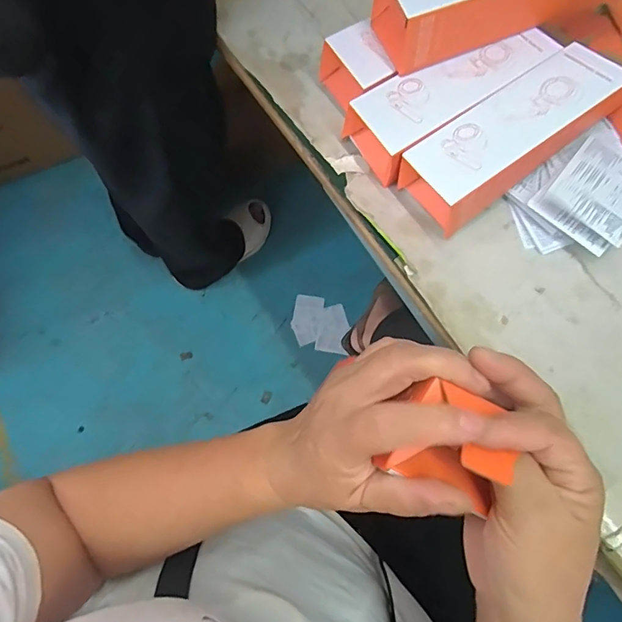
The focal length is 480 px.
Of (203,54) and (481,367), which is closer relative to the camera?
(481,367)

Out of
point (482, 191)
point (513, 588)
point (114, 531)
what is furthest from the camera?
point (482, 191)

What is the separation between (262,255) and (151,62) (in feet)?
2.42

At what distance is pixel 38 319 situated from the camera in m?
1.22

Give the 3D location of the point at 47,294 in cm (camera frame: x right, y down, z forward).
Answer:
(-68.8, -4.2, 124.0)

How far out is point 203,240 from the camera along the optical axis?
0.94 meters

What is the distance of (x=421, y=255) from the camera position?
1.336ft

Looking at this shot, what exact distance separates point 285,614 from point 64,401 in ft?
3.34

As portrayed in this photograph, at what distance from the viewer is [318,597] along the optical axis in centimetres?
33.9

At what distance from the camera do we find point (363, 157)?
44.1 cm

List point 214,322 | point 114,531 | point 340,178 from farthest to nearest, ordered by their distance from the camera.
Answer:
point 214,322, point 340,178, point 114,531

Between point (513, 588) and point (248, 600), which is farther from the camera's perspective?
point (248, 600)

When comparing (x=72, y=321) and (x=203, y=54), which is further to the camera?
(x=72, y=321)

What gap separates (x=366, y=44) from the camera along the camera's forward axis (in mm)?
415

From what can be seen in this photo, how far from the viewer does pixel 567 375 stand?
1.227ft

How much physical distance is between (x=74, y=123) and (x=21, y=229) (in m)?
0.95

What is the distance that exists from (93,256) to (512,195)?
3.773 ft

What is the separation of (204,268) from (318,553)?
777mm

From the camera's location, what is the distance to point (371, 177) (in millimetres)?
436

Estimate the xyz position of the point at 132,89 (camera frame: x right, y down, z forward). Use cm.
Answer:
(-19.0, -23.6, 50.6)

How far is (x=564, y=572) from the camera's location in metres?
0.21

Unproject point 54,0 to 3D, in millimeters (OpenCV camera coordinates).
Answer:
(-221, -267, 410)

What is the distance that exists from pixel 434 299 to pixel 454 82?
181 millimetres
